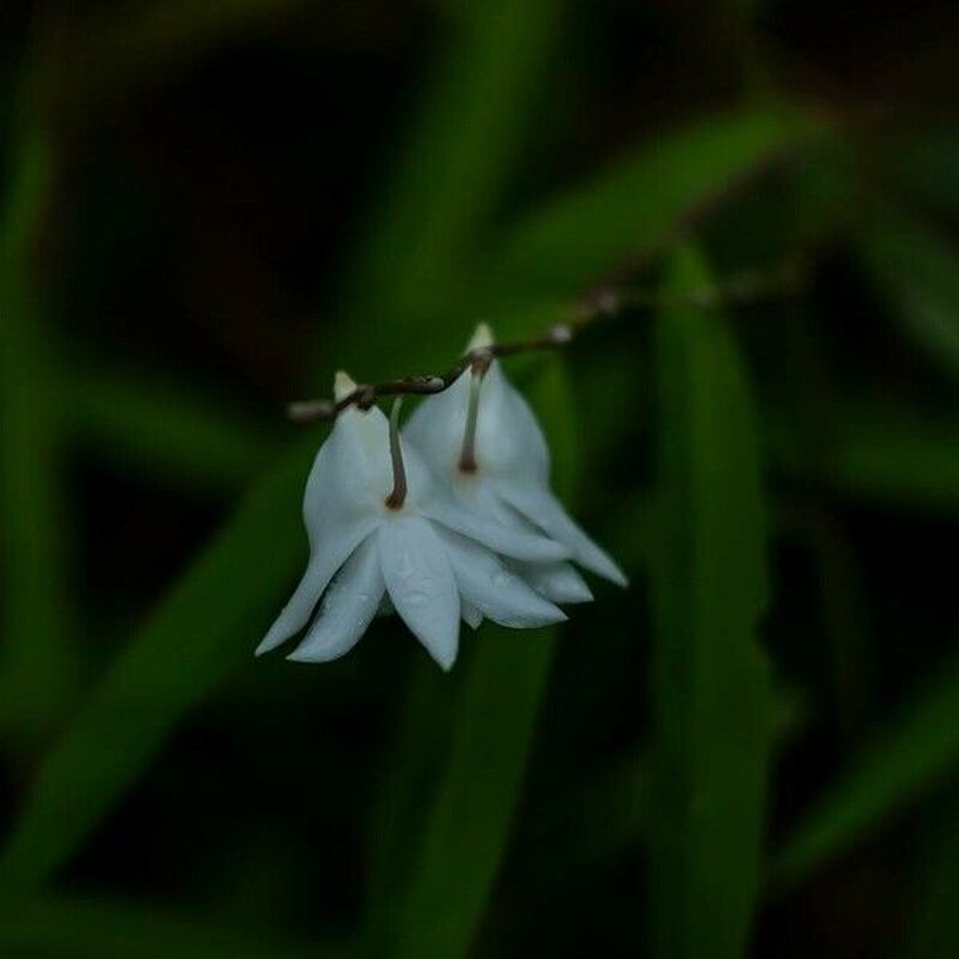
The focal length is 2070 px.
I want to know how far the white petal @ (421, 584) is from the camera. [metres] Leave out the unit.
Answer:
0.166
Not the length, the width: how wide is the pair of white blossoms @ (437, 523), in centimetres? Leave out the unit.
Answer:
2.8
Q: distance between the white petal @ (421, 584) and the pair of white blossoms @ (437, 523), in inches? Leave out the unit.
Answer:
0.3
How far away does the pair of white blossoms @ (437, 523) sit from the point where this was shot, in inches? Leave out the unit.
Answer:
6.7
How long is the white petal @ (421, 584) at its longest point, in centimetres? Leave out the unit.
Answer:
1.3
